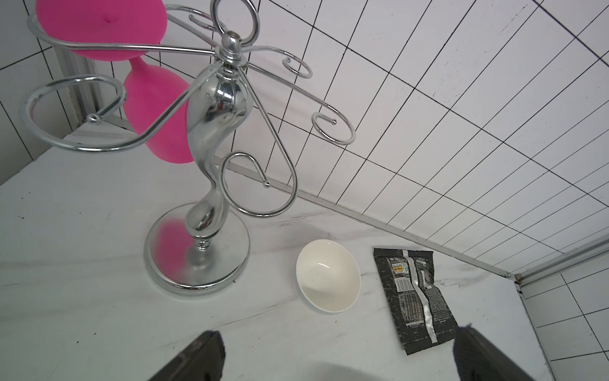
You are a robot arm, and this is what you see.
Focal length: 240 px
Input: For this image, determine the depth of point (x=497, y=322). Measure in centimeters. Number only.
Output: 55.5
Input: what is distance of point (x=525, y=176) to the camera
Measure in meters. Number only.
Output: 0.477
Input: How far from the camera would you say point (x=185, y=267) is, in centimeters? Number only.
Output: 38.4
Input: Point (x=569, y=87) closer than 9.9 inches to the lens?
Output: no
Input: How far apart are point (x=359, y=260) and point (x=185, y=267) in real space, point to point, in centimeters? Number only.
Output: 32.8
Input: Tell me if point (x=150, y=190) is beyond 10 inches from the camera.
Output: yes
